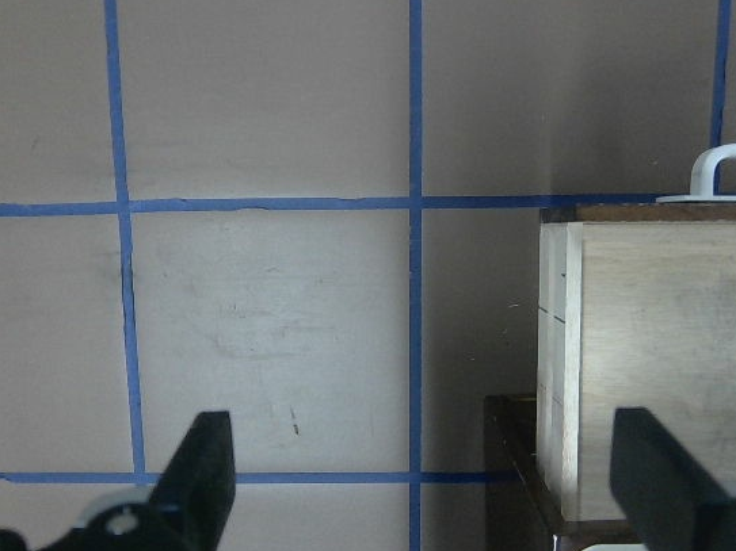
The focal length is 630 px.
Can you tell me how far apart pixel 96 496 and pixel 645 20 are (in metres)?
0.60

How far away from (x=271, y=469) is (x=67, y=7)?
41.0cm

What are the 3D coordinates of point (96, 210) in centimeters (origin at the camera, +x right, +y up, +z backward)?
(-22.1, 5.3, -51.7)

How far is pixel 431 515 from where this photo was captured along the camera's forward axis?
553mm

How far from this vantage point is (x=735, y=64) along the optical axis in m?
0.49

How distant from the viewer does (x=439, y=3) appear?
485mm

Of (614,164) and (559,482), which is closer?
(559,482)

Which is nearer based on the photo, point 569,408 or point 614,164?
point 569,408

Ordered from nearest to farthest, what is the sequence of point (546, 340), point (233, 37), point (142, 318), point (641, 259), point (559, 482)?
point (559, 482), point (641, 259), point (546, 340), point (233, 37), point (142, 318)

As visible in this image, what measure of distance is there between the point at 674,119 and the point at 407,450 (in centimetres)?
34.7

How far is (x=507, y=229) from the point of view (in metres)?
0.51

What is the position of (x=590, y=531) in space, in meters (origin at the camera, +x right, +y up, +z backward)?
(0.117, -0.135, -0.335)

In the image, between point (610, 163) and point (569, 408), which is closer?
point (569, 408)

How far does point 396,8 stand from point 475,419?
340 millimetres

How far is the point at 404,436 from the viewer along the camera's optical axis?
0.54 metres

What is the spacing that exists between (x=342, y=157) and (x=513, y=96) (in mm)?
143

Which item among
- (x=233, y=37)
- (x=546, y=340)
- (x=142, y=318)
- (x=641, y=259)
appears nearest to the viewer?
(x=641, y=259)

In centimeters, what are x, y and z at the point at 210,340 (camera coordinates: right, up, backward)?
(-13.1, -5.4, -53.3)

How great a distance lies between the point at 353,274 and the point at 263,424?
0.15 meters

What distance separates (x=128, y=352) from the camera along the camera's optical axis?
536mm

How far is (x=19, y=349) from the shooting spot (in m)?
0.54

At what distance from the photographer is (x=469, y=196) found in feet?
1.67

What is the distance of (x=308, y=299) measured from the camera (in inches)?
20.68
